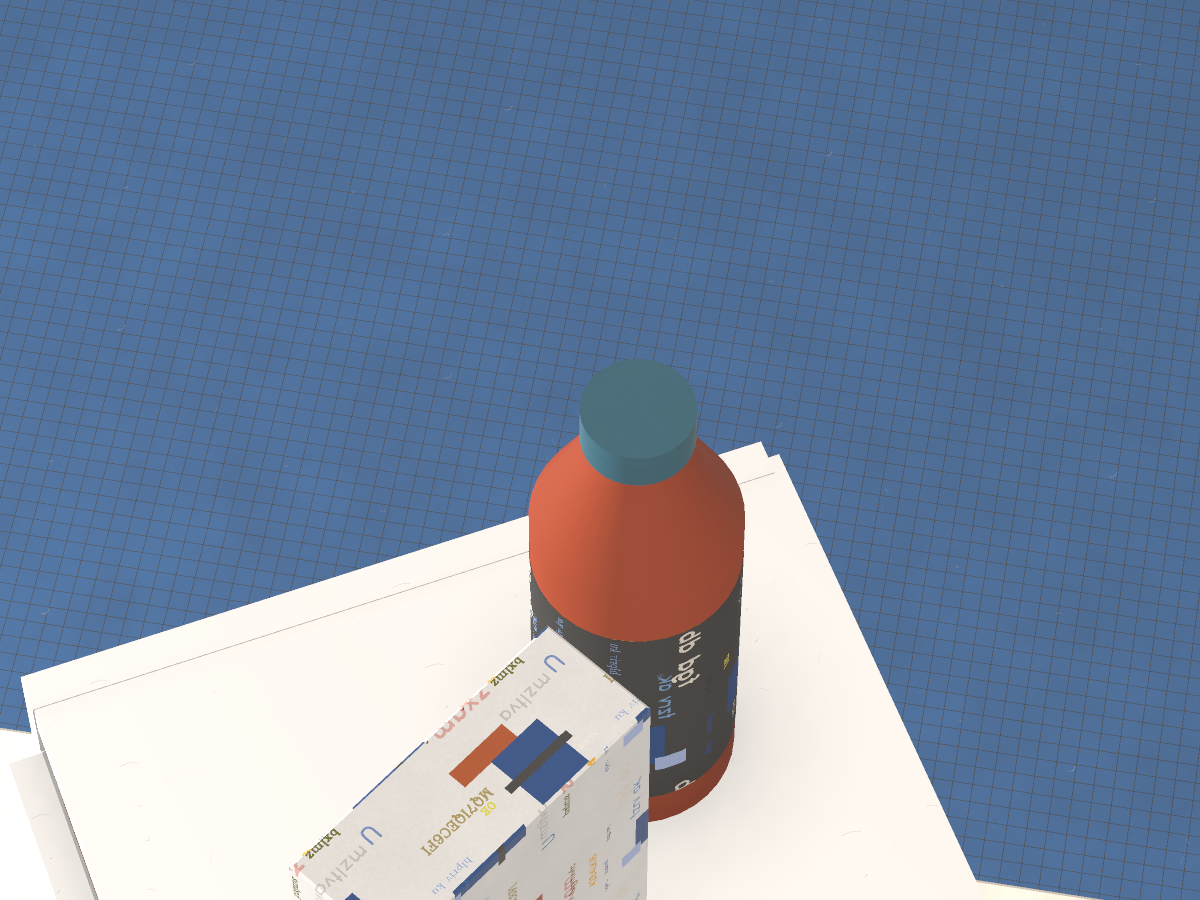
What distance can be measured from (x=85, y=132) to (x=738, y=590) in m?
2.01

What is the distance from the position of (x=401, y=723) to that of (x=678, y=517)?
163 mm

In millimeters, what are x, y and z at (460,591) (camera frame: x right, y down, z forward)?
(-40, 41, 1437)

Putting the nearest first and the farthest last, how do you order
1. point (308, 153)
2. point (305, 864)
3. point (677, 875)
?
point (305, 864) < point (677, 875) < point (308, 153)

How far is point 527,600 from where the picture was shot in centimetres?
143.6

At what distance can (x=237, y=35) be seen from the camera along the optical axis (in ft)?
10.93

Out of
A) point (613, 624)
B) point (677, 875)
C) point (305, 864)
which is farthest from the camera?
point (677, 875)

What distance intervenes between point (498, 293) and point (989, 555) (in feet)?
1.20

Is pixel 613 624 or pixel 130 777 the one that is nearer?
pixel 613 624

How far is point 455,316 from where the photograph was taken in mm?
3213

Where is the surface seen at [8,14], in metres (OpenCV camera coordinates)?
(-0.396, -0.291, 3.340)

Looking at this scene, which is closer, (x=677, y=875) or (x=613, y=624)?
(x=613, y=624)

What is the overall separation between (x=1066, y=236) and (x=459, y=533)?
17.78 inches

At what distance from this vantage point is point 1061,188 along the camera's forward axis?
3266 mm

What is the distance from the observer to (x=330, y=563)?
311.5 cm

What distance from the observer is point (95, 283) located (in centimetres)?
322.6

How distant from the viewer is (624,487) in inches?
50.20

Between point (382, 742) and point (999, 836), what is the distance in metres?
1.64

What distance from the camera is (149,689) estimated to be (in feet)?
4.66

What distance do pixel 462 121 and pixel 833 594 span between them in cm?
188.1

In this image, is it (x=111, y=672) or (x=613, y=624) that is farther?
(x=111, y=672)

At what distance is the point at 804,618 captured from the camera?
1.43 m

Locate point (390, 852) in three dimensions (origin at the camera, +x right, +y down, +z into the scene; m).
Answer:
(-0.050, 0.097, 1.198)
